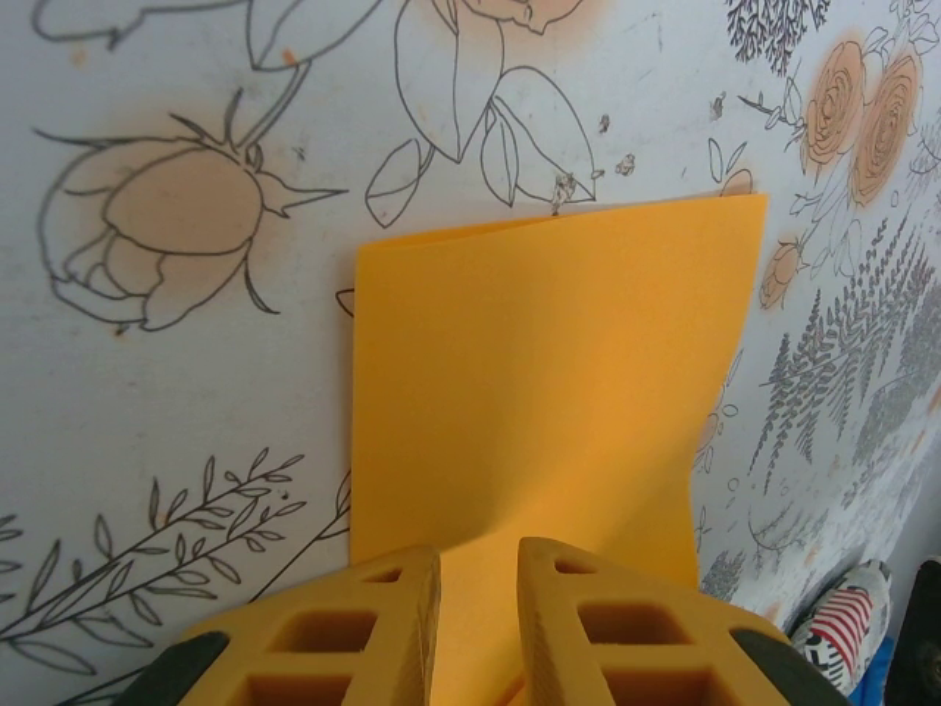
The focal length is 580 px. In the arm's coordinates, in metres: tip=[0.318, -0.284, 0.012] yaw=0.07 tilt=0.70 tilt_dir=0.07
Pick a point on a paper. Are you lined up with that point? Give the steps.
Paper: at (544, 383)
Spot straight below the gripper: (463, 557)
Offset right in the image ≈ 0.018 m
Offset up in the image ≈ 0.027 m
Image right, in the arm's axes = (cos(yaw), sin(yaw)) = (cos(0.07), sin(0.07)) = (0.998, 0.070)
Image up, in the arm's axes = (-sin(yaw), cos(yaw)) = (-0.070, 0.998)
Move = offset right · image right + offset up · image up = 0.018 · (0.998, 0.070) + 0.027 · (-0.070, 0.998) = (0.016, 0.028) m
New position = tip + move = (0.318, -0.284) + (0.016, 0.028) = (0.334, -0.256) m
Length of the move = √(0.016² + 0.028²) = 0.032 m
Lined up (within 0.02 m)? 0.032 ≥ 0.02, so no
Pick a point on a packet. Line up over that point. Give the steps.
Packet: at (841, 625)
Spot straight below the gripper: (463, 557)
Offset right in the image ≈ 0.261 m
Offset up in the image ≈ -0.214 m
Image right, in the arm's axes = (cos(yaw), sin(yaw)) = (cos(0.07), sin(0.07)) = (0.998, 0.070)
Image up, in the arm's axes = (-sin(yaw), cos(yaw)) = (-0.070, 0.998)
Move = offset right · image right + offset up · image up = 0.261 · (0.998, 0.070) + (-0.214) · (-0.070, 0.998) = (0.275, -0.195) m
New position = tip + move = (0.318, -0.284) + (0.275, -0.195) = (0.593, -0.479) m
Length of the move = √(0.275² + (-0.195)²) = 0.337 m
Already lined up (within 0.02 m)? 0.337 ≥ 0.02, so no
